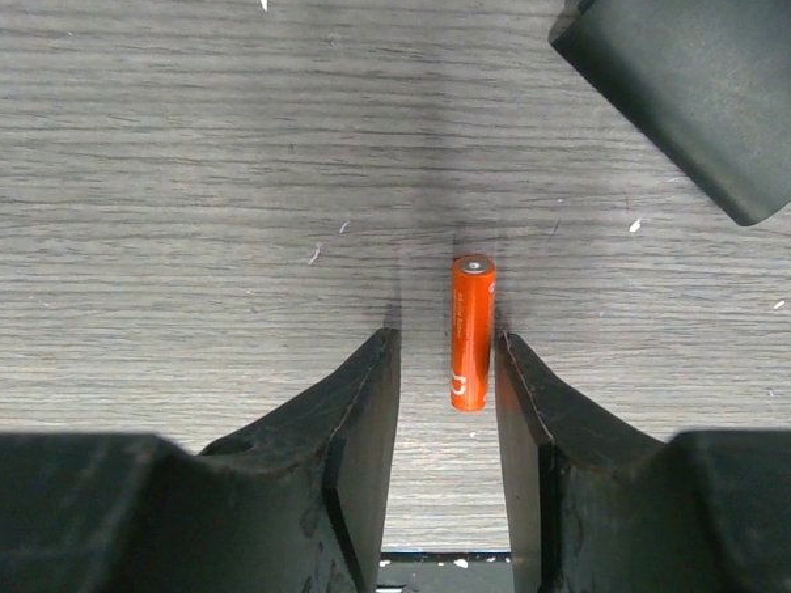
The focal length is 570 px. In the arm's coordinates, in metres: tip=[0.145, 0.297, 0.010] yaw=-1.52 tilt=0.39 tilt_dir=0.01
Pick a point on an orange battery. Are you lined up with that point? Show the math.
Orange battery: pixel (476, 271)
Going straight down, the gripper lands at: (446, 344)
Offset right in the picture: about 0.007 m
Offset up in the picture: about 0.023 m
Picture right, in the arm's axes = (cos(yaw), sin(yaw)) = (cos(-1.52), sin(-1.52)) = (0.051, -0.999)
Picture up, in the arm's axes = (-sin(yaw), cos(yaw)) = (0.999, 0.051)
Move = offset right * picture right + offset up * picture up = 0.007 * (0.051, -0.999) + 0.023 * (0.999, 0.051) = (0.023, -0.006) m
Target = tip + move = (0.145, 0.297) + (0.023, -0.006) = (0.168, 0.291) m
Distance to move = sqrt(0.023^2 + (-0.006)^2) = 0.024 m
Lined up (within 0.02 m)? 0.024 >= 0.02, so no
